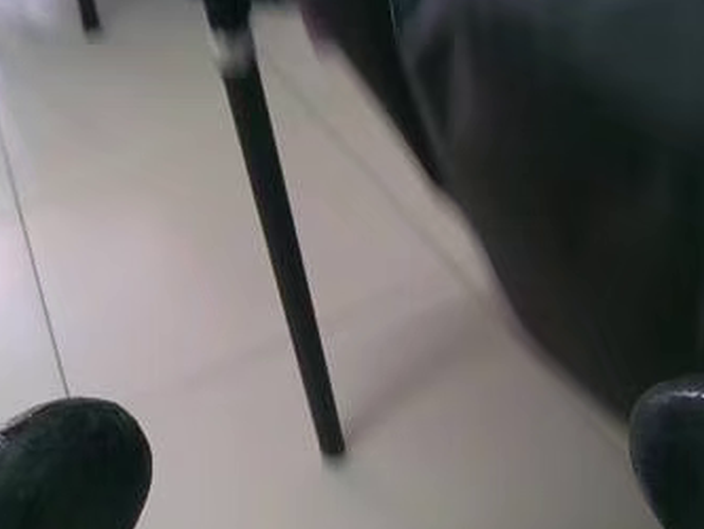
Does the point at (394, 487) or the point at (49, 523) sit farther from the camera? -> The more distant is the point at (394, 487).
How far away does the point at (252, 149) sit from the point where this was shot, in mm? A rough figure will do. -> Roughly 688mm.
Judge whether the point at (294, 297) lies more than 2000mm away from the camera. Reply YES or NO. -> NO.
By what amount is the point at (288, 252) deeper than the point at (96, 458), in mm? A rough figure will do. -> About 683mm further away.
Depth to the point at (656, 436), please. In mm, please. A rough figure will do. -> The point at (656, 436) sits about 96mm away.
